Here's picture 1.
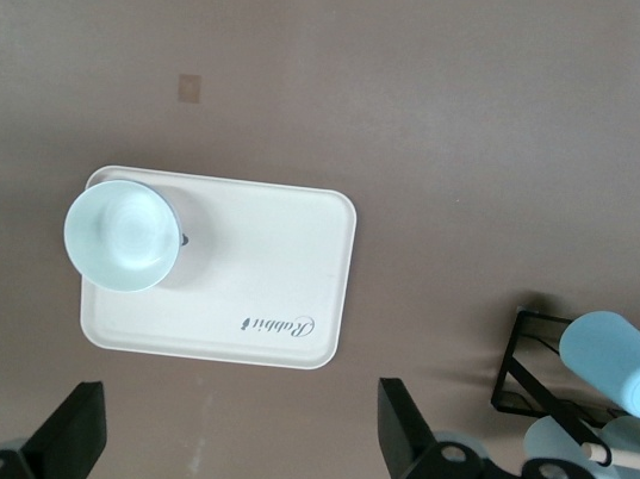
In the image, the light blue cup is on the left.
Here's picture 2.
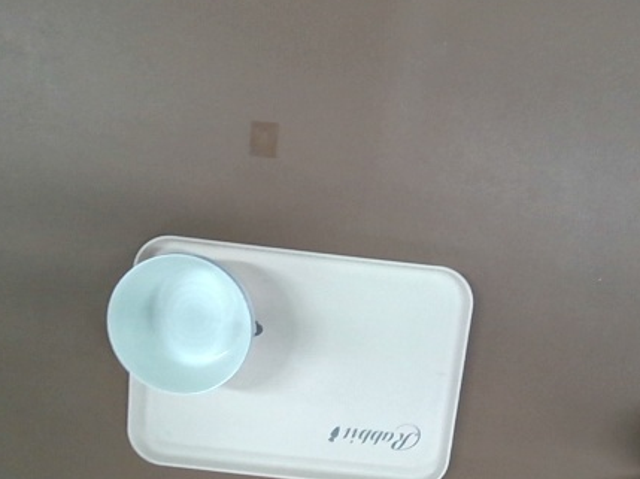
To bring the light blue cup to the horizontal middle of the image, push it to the right.
